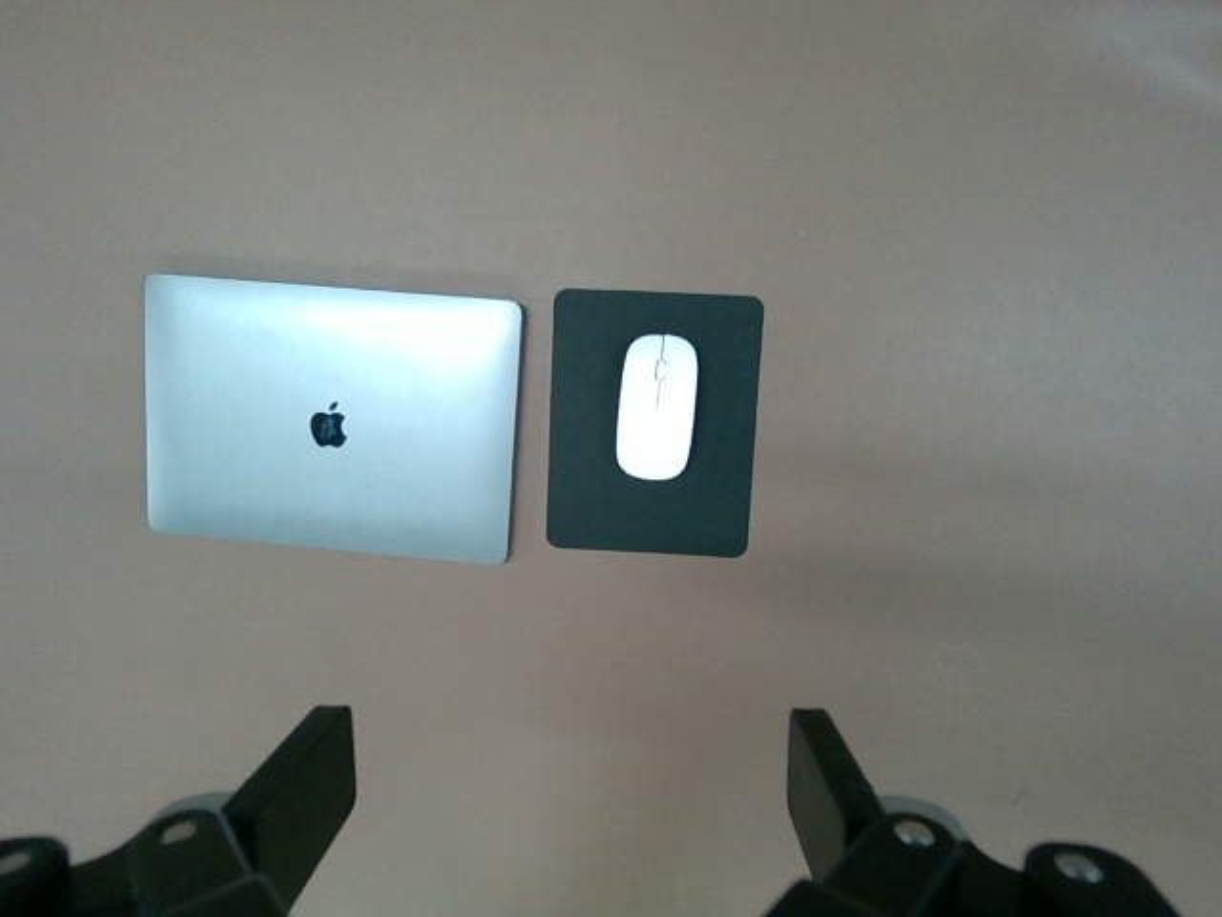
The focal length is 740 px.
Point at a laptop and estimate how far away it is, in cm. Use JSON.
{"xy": [325, 419], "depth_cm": 59.4}
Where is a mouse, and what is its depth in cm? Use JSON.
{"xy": [655, 425], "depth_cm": 57.3}
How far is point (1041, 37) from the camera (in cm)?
54.4
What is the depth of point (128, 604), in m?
0.63
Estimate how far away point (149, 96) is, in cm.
57.3
